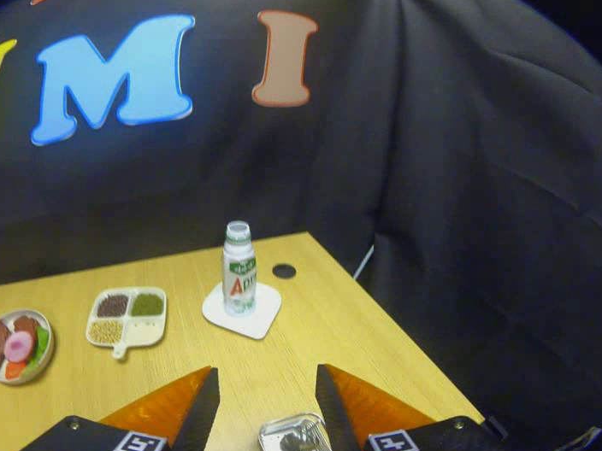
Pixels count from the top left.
[request] Depth-wise, which is further back, the wooden table seen at (231, 388) or the bottle seen at (239, 268)?
[reply] The bottle.
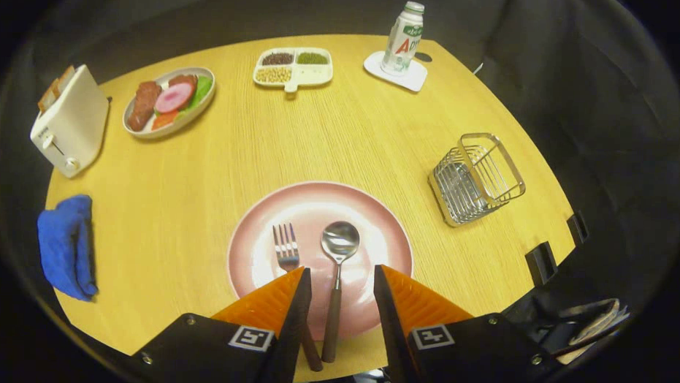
[request] Depth-wise, which is further back, the spoon seen at (338, 262) or the coaster seen at (414, 78)?
[reply] The coaster.
